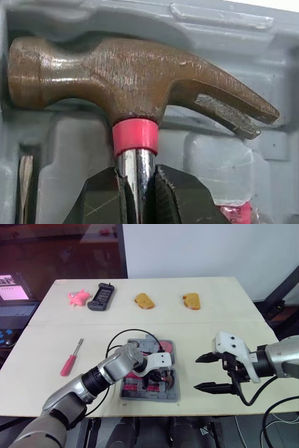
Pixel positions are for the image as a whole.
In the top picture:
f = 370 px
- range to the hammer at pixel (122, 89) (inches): 4.0
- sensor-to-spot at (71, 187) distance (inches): 4.0
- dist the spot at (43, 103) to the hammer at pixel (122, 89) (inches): 0.9
